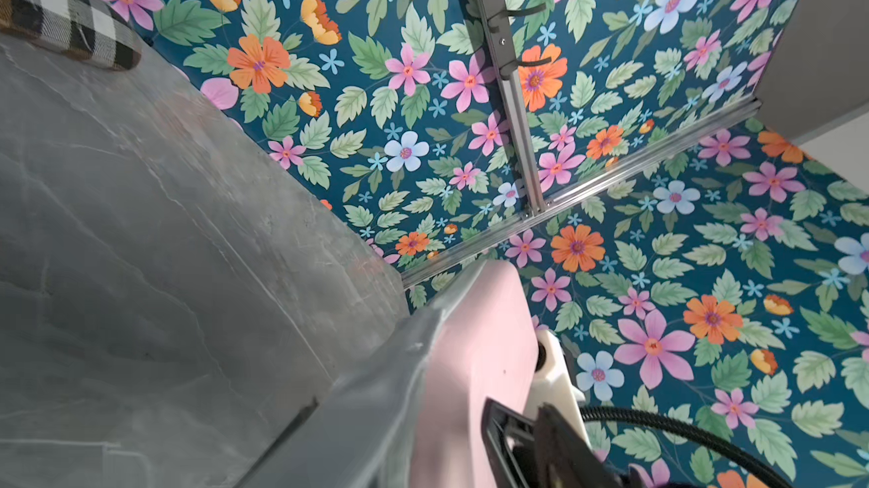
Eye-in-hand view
The gripper's remaining advance to be level with the tan plaid roll @ [51, 10] is 23 cm.
In the camera picture, the jaws need to travel toward the tan plaid roll @ [51, 10] by going up.
The arm's lateral step to align the jaws with the tan plaid roll @ [51, 10] is 29 cm to the left.
